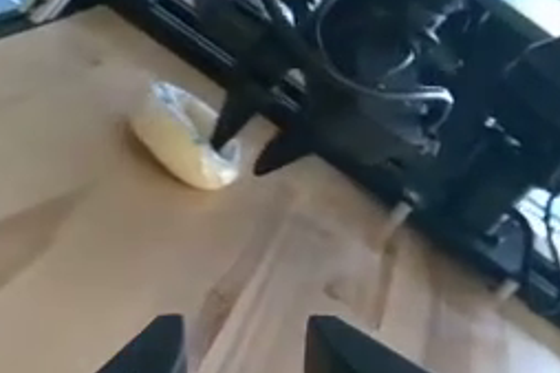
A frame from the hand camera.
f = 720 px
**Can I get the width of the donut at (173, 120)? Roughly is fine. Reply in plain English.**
The width of the donut at (173, 120) is 8 centimeters.

